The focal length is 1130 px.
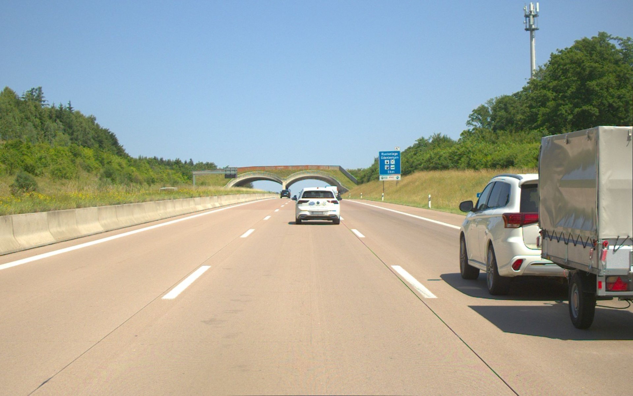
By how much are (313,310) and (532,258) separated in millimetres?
2695

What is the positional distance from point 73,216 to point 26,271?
11.9m

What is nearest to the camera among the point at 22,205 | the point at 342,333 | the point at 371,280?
the point at 342,333

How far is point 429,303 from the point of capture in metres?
14.3

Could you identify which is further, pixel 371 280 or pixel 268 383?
pixel 371 280

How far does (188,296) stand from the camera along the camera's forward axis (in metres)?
15.2

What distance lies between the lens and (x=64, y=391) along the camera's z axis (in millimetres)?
8240

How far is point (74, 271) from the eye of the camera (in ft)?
62.5

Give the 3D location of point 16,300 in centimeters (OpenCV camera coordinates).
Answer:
(-385, 136, 1460)

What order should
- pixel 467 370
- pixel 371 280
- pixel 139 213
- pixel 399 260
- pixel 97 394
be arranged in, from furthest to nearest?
pixel 139 213, pixel 399 260, pixel 371 280, pixel 467 370, pixel 97 394

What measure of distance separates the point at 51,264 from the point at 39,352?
1101 cm

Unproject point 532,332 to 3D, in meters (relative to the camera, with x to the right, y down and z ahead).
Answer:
(2.25, 1.42, 11.66)

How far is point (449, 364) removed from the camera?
9587mm

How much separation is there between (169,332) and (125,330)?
1.62 feet

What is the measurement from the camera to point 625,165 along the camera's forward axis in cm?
1023

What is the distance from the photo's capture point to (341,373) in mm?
9105

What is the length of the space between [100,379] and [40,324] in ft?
11.8

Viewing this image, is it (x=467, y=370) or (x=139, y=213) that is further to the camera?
(x=139, y=213)

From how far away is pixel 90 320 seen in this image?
40.8ft

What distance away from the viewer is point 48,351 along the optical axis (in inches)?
398

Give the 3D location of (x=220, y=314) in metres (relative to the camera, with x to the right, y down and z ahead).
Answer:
(-1.09, 1.39, 13.10)

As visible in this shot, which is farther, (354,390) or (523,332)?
(523,332)

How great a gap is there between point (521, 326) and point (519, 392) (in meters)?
3.87
